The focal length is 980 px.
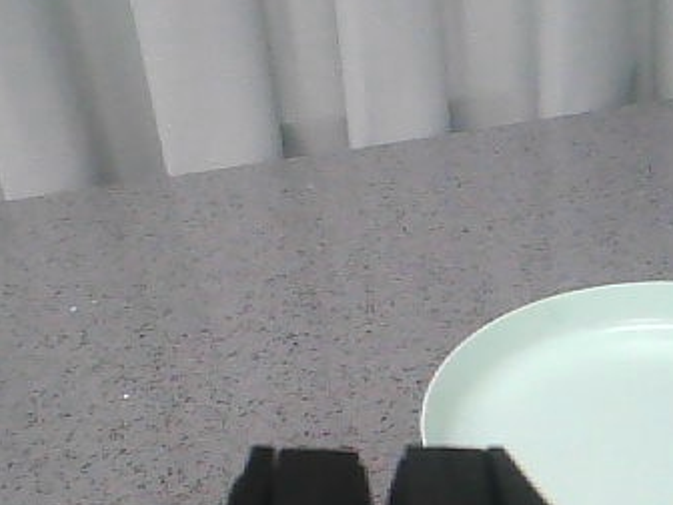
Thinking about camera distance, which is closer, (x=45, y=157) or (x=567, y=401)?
(x=567, y=401)

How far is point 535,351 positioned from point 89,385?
0.209 m

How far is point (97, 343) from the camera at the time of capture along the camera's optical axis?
50.1cm

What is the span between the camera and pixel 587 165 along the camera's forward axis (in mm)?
615

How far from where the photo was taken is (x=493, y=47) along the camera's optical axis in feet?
2.327

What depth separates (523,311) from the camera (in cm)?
42.6

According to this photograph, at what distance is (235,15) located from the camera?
0.668 metres

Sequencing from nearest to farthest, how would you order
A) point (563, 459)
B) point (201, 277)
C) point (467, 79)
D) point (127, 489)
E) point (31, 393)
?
point (563, 459) → point (127, 489) → point (31, 393) → point (201, 277) → point (467, 79)

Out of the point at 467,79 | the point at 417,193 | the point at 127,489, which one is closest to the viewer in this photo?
the point at 127,489

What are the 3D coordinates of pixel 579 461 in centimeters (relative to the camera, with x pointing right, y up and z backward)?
(9.1, -7.8, -36.1)

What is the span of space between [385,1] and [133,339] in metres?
0.296

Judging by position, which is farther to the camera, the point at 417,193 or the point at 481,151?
the point at 481,151

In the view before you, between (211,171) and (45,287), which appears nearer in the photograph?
(45,287)

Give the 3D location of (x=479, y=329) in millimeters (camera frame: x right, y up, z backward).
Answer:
(67, -36, -459)

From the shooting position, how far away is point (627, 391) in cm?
39.4

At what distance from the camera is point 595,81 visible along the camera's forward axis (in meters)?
0.703

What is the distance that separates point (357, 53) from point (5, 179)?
26.0cm

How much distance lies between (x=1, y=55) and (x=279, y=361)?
334 millimetres

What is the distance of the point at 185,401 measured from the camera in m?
0.443

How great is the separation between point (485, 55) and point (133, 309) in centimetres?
33.3

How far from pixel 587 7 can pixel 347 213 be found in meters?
0.235

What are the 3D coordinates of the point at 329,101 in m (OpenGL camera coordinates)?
(-0.005, 0.110, -0.719)

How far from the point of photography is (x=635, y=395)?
39.1cm
